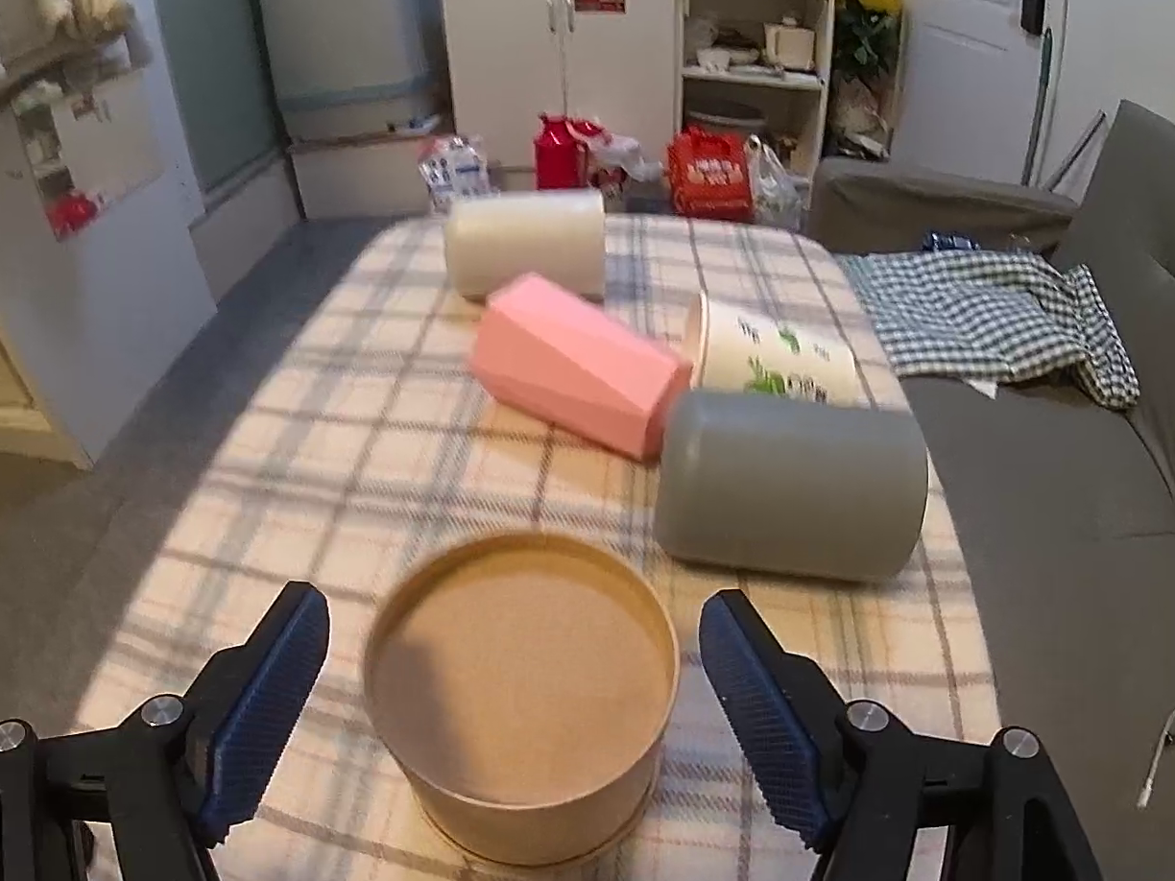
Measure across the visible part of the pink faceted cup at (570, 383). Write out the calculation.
Real span ≈ 6.0 cm
Endpoints: (551, 425), (603, 312)
Apparent span = √((603 − 551)² + (425 − 312)²) = 124 px
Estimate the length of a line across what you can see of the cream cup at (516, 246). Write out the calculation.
Real span ≈ 10.0 cm
Endpoints: (444, 247), (605, 246)
Apparent span = √((605 − 444)² + (247 − 246)²) = 161 px
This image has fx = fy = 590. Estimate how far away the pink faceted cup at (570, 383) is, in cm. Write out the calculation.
Distance = focal length × real span / apparent span = 590 × 6.0 / 124 = 28.5 cm
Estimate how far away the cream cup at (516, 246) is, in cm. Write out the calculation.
Distance = focal length × real span / apparent span = 590 × 10.0 / 161 = 36.6 cm
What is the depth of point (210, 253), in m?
1.440
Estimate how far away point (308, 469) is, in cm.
29.1
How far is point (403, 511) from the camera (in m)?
0.270
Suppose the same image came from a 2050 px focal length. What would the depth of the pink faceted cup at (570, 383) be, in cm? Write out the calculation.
Distance = focal length × real span / apparent span = 2050 × 6.0 / 124 = 99.2 cm
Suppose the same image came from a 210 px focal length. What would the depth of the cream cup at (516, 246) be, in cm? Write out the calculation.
Distance = focal length × real span / apparent span = 210 × 10.0 / 161 = 13.0 cm
